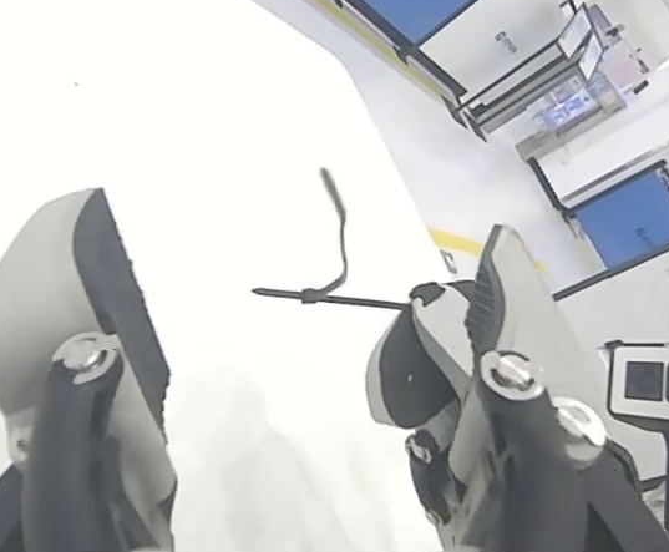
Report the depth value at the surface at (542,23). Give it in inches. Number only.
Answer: 150.3
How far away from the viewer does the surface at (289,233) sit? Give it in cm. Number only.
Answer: 41.7
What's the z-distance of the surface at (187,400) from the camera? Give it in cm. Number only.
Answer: 27.0
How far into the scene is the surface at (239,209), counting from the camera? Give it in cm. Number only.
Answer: 37.7
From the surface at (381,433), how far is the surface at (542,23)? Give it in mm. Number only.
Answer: 4145
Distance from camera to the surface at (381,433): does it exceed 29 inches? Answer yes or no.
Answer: No.
